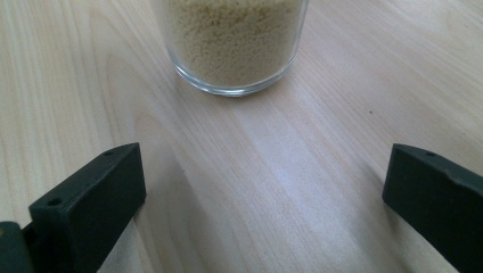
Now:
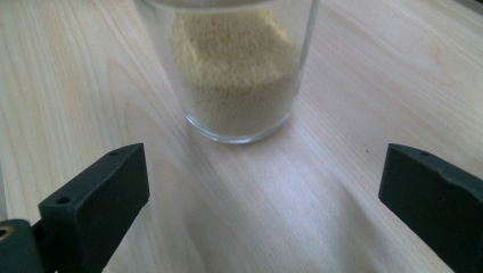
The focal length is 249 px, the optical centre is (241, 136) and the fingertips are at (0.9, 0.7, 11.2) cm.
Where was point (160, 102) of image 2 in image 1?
[145, 54]
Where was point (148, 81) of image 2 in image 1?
[135, 33]
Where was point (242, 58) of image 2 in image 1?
out of view
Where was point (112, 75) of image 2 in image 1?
[94, 25]
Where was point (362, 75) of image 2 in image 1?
[368, 36]
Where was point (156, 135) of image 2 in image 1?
[140, 87]
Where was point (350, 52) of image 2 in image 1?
[355, 13]
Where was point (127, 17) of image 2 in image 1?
out of view
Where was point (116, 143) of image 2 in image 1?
[95, 96]
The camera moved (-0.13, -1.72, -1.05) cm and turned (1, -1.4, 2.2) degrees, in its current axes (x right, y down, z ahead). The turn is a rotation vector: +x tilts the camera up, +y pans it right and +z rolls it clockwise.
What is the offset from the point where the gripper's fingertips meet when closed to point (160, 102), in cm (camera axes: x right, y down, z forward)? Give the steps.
Match in image 1: (145, 54)
Lens distortion: small
With the camera's turn undone = (145, 54) rotated by (-1, 1.4, -2.2) degrees = (149, 63)
Disparity in y = 63 - 102 = -39 px
Pixels from centre = 63 - 136 = -73 px
Depth = (focal length * move down - pixels from centre * move ahead) / disparity = (249 * (-1.72) - (-73) * (-1.05)) / (-39) = (-428.28 - 76.65) / (-39) = -504.93 / (-39) = 12.9 cm
Right of the camera = (x - centre x) * depth / focal length = (160 - 241) * 12.9 / 249 = -4.2 cm
Down from the camera = (y - centre y) * depth / focal length = (102 - 136) * 12.9 / 249 = -1.8 cm
Offset = (right, down, depth) - fingertips = (-4.2, -1.8, 12.9) - (0.9, 0.7, 11.2) = (-5.1, -2.5, 1.7) cm
Would the fingertips close on that exact spot? no
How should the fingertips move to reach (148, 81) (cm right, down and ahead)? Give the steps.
Match in image 1: (135, 33)
Lens distortion: small
With the camera's turn undone = (135, 33) rotated by (-1, 1.4, -2.2) degrees = (139, 43)
Disparity in y = 43 - 81 = -38 px
Pixels from centre = 43 - 136 = -93 px
Depth = (focal length * move down - pixels from centre * move ahead) / disparity = (249 * (-1.72) - (-93) * (-1.05)) / (-38) = (-428.28 - 97.65) / (-38) = -525.93 / (-38) = 13.8 cm
Right of the camera = (x - centre x) * depth / focal length = (148 - 241) * 13.8 / 249 = -5.2 cm
Down from the camera = (y - centre y) * depth / focal length = (81 - 136) * 13.8 / 249 = -3.0 cm
Offset = (right, down, depth) - fingertips = (-5.2, -3.0, 13.8) - (0.9, 0.7, 11.2) = (-6.1, -3.7, 2.6) cm
Would the fingertips close on that exact spot? no
